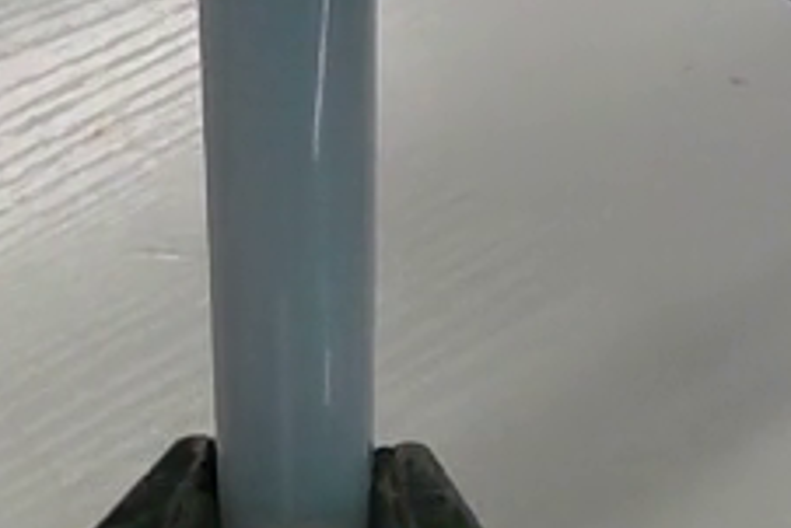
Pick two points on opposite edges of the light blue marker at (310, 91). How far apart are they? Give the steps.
Physical size ~ 1.4 cm
Edges: (205, 95), (373, 90)
Size in the image = sqrt((373 - 205)**2 + (95 - 90)**2) = 168 px
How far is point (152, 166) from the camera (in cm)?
31.6
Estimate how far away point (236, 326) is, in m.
0.12
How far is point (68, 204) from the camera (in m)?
0.31
